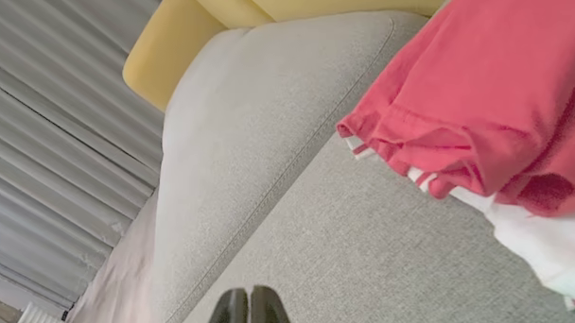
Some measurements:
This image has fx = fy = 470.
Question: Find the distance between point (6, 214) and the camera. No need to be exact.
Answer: Point (6, 214) is at a depth of 351 cm.

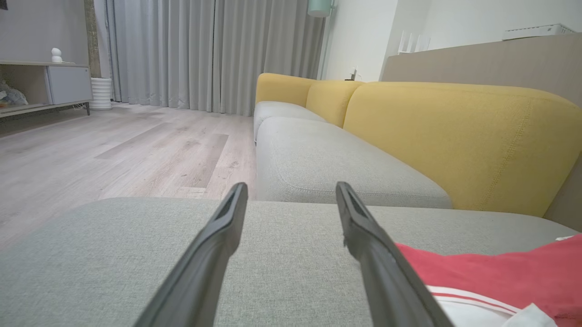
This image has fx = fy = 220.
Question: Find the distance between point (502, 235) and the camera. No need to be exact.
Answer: Point (502, 235) is at a depth of 38 cm.

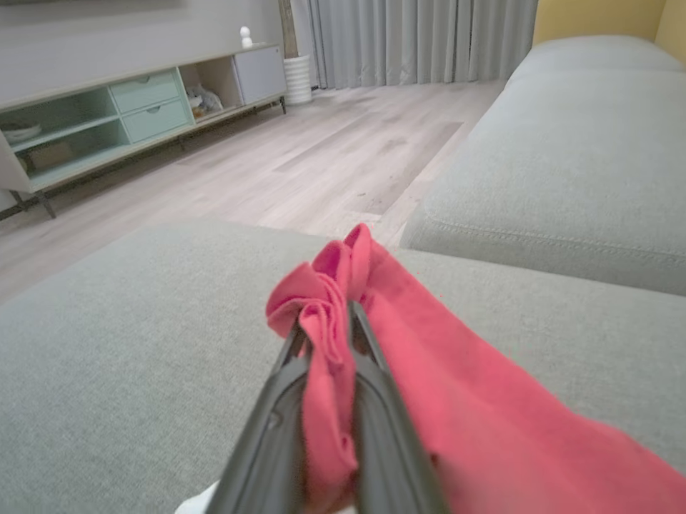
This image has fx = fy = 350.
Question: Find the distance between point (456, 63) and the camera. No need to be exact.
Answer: Point (456, 63) is at a depth of 317 cm.

